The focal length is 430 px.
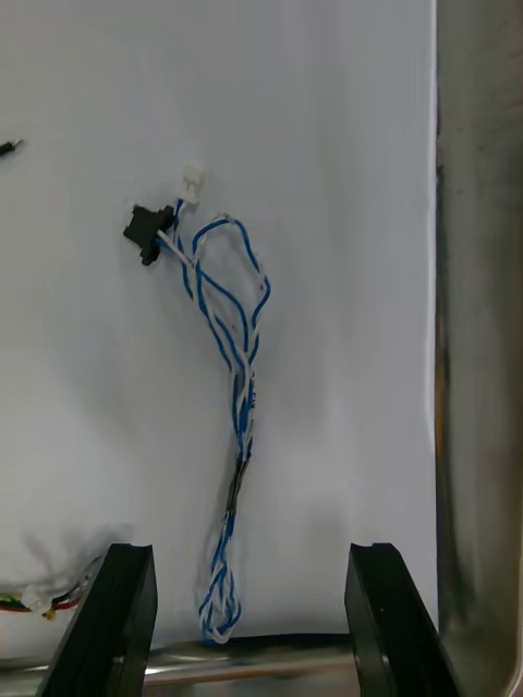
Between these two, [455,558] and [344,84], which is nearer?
[344,84]

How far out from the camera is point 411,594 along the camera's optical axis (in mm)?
86

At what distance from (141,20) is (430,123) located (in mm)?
71

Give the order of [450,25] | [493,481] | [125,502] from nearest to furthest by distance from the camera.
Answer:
[450,25]
[493,481]
[125,502]

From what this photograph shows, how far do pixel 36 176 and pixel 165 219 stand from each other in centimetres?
3.4

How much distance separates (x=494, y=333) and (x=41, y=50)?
12.4cm

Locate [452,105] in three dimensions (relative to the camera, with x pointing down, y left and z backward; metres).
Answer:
(-0.056, -0.046, -0.098)

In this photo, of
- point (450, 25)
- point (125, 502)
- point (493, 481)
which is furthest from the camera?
point (125, 502)

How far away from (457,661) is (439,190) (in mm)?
148

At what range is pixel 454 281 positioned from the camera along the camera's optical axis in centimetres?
11.0

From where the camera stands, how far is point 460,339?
0.11 meters

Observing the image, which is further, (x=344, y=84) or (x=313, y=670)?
(x=313, y=670)

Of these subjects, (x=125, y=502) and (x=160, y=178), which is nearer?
(x=160, y=178)

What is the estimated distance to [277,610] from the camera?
0.499ft

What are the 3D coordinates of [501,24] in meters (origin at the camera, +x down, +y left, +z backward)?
(-0.064, -0.049, -0.084)

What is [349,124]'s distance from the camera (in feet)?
0.34

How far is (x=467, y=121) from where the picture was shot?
0.10 meters

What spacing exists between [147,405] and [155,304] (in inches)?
1.21

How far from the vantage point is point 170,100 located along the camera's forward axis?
0.10m

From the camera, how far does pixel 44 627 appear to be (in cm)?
15.6

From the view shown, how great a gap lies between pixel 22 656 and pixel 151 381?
0.416 feet

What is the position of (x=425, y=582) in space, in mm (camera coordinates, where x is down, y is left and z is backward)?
(81, -60, -147)

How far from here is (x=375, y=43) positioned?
0.318 ft
